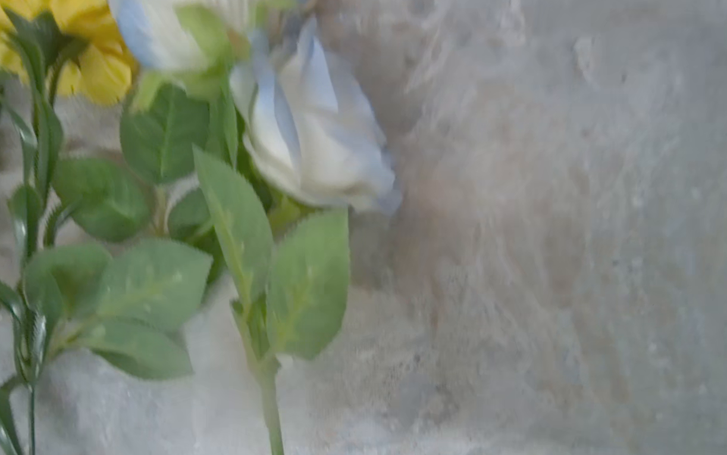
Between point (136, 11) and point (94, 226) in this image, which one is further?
point (94, 226)

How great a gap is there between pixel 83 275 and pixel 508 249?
199mm

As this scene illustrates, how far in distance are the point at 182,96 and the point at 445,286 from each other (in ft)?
0.463

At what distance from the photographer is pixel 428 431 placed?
0.570 feet

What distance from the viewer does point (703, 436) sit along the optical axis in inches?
6.19

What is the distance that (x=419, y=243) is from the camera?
0.638 ft

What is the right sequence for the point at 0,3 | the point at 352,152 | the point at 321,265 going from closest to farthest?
the point at 321,265
the point at 352,152
the point at 0,3

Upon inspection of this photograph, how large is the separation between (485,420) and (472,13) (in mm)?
186

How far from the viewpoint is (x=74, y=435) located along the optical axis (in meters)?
0.199

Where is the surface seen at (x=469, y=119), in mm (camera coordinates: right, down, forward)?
(52, -48, 204)

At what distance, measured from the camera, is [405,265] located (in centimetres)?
19.3

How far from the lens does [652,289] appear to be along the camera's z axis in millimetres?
174

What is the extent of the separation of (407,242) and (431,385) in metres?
0.064

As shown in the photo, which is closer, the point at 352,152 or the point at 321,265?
the point at 321,265

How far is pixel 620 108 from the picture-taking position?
0.194 m

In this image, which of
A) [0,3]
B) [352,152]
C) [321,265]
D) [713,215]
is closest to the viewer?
[321,265]

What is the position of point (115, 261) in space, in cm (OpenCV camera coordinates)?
(-11.6, 1.6, 18.7)

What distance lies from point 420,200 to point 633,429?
133 mm

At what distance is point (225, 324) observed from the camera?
0.660ft

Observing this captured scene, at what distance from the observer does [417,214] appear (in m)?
0.198

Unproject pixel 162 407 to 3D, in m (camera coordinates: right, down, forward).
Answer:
(-0.102, 0.085, 0.195)

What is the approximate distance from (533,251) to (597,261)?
28mm

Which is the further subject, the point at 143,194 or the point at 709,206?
the point at 143,194
